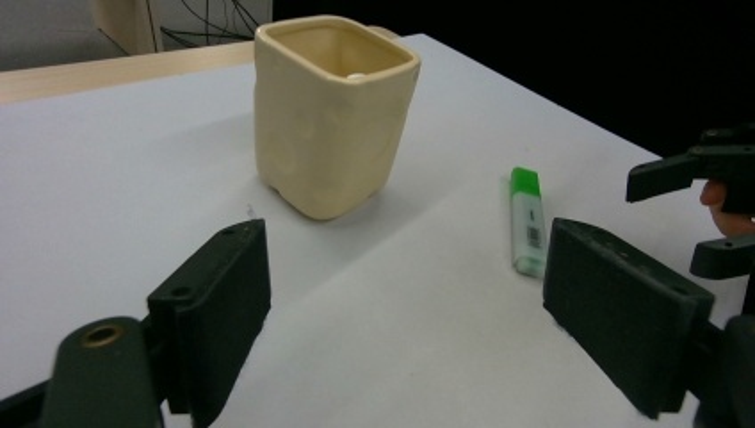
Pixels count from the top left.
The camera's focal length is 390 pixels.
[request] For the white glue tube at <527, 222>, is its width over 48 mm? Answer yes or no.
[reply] No.
